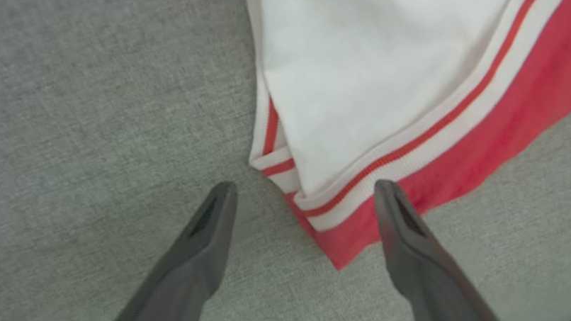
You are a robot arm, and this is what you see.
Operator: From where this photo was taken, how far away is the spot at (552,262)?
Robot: 170 mm
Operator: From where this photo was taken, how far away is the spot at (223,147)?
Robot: 125 mm
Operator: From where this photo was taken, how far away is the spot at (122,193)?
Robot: 123 mm
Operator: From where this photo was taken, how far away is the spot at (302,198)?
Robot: 131 mm
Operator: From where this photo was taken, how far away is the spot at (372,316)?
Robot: 158 mm
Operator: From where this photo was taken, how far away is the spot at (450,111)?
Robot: 130 mm
